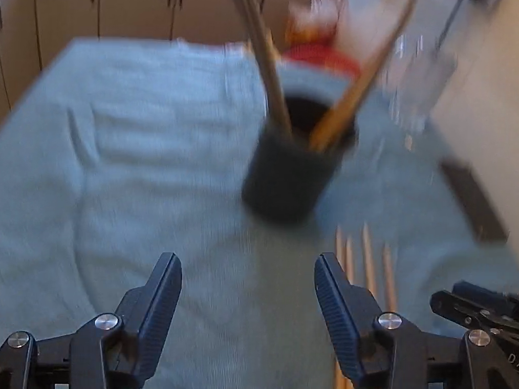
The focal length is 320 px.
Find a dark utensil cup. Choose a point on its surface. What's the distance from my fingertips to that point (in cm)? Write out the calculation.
Where the fingertips would meet: at (248, 260), depth ≈ 13.1 cm
Dark utensil cup: at (286, 178), depth ≈ 25.1 cm
Forward = object depth − fingertip depth = 25.1 − 13.1 = 12.0 cm
Right of the fingertips ≈ 3.1 cm
Down from the fingertips ≈ -3.5 cm
Total distance = √(forward² + right² + down²) = √(12.0² + 3.1² + (-3.5)²) = 12.9 cm
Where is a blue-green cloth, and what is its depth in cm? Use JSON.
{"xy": [119, 162], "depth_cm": 29.9}
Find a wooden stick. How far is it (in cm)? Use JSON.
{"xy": [338, 118], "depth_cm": 25.9}
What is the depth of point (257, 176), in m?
0.27
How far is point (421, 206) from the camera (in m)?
0.36
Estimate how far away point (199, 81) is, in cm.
44.7
